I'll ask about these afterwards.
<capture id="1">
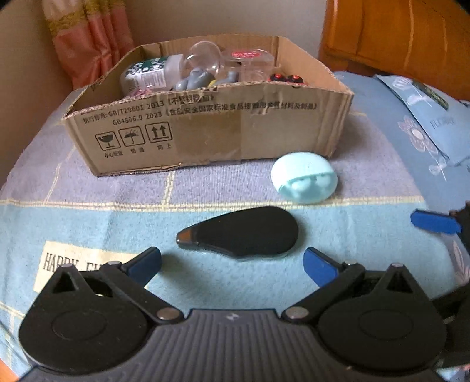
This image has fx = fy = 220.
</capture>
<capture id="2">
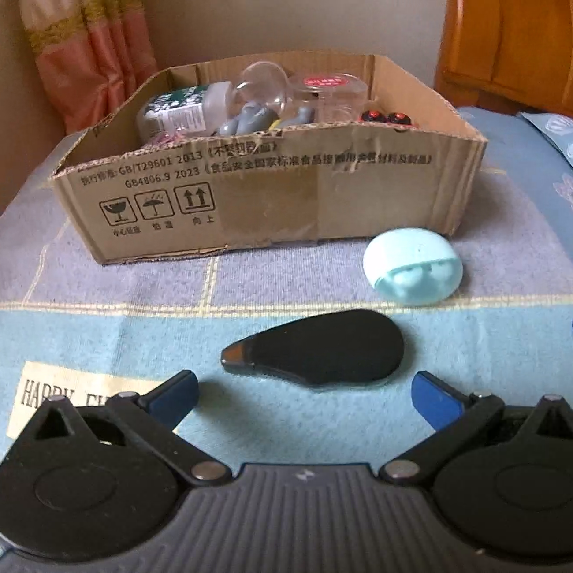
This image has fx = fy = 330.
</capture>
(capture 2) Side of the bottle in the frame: left.
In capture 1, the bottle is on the left.
